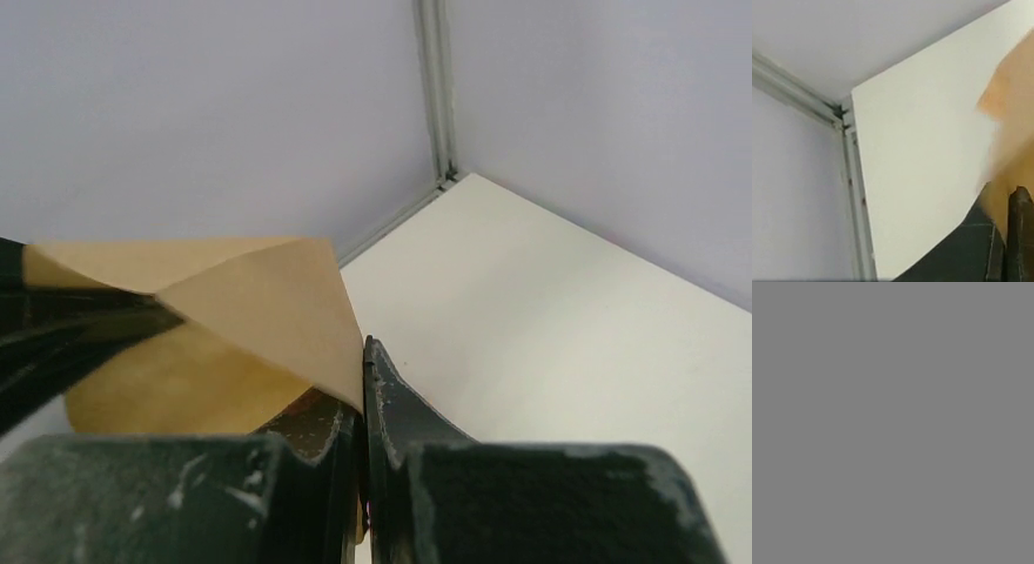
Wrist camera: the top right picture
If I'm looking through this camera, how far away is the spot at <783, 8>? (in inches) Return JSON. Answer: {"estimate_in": 26.8}
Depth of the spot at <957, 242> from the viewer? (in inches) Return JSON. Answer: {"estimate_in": 3.8}
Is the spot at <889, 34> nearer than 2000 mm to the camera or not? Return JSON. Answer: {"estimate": true}
